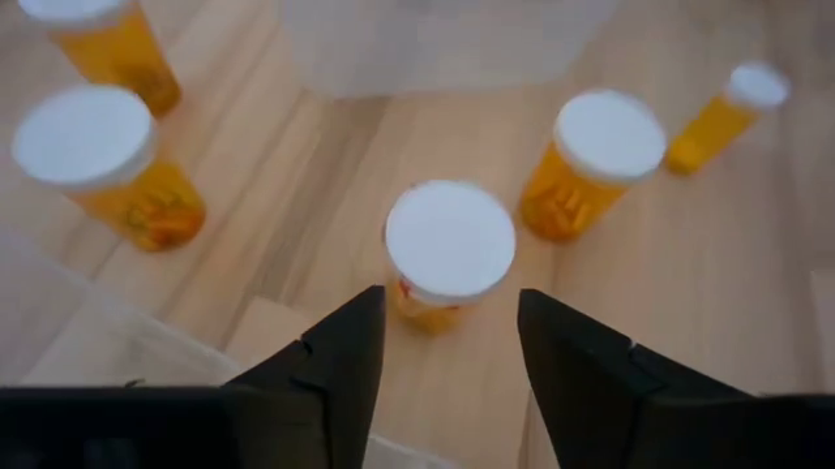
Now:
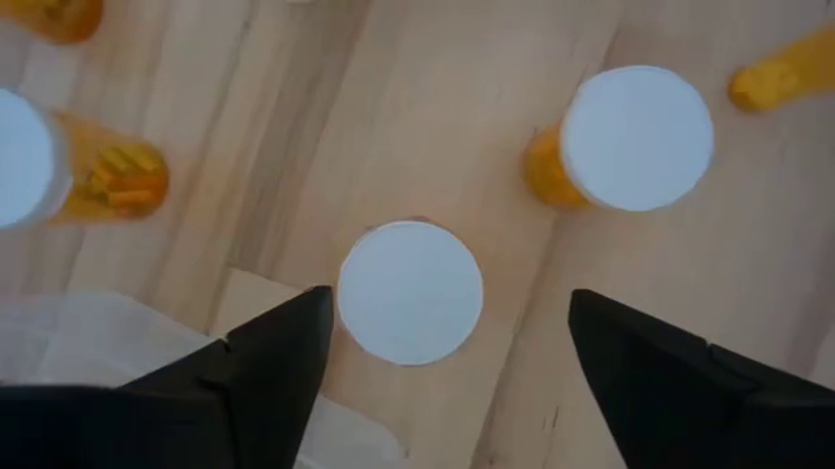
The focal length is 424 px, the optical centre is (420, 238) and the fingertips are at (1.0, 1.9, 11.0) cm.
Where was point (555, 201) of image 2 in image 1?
[551, 235]
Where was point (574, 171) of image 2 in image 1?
[572, 152]
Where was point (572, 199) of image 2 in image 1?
[564, 230]
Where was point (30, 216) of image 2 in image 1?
[104, 177]
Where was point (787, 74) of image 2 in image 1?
[696, 146]
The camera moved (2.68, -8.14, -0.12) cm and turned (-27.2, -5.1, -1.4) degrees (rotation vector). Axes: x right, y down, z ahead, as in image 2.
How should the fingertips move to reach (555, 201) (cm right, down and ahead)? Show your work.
Same point in image 1: (551, 235)
Lens distortion: small
With the camera's turn undone = (551, 235) rotated by (27.2, 5.1, 1.4) degrees = (617, 17)
Disparity in y = 17 - 201 = -184 px
Pixels from centre = 17 - 238 = -221 px
Depth = (focal length × move down - pixels from centre × move ahead) / disparity = (424 × (-8.14) - (-221) × (-0.12)) / (-184) = (-3451.36 - 26.52) / (-184) = -3477.88 / (-184) = 18.9 cm
Right of the camera = (x - centre x) × depth / focal length = (555 - 420) × 18.9 / 424 = 6.0 cm
Down from the camera = (y - centre y) × depth / focal length = (201 - 238) × 18.9 / 424 = -1.6 cm
Offset = (right, down, depth) - fingertips = (6.0, -1.6, 18.9) - (1.0, 1.9, 11.0) = (5.0, -3.5, 7.9) cm
Would the fingertips close on that exact spot? no
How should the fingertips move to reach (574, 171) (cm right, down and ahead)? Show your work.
Same point in image 1: (572, 152)
Lens distortion: small
With the camera's turn undone = (572, 152) rotated by (27.2, 5.1, 1.4) degrees = (669, -106)
Disparity in y = -106 - 171 = -277 px
Pixels from centre = -106 - 238 = -344 px
Depth = (focal length × move down - pixels from centre × move ahead) / disparity = (424 × (-8.14) - (-344) × (-0.12)) / (-277) = (-3451.36 - 41.28) / (-277) = -3492.64 / (-277) = 12.6 cm
Right of the camera = (x - centre x) × depth / focal length = (574 - 420) × 12.6 / 424 = 4.6 cm
Down from the camera = (y - centre y) × depth / focal length = (171 - 238) × 12.6 / 424 = -2.0 cm
Offset = (right, down, depth) - fingertips = (4.6, -2.0, 12.6) - (1.0, 1.9, 11.0) = (3.6, -3.9, 1.6) cm
Would the fingertips close on that exact spot? no
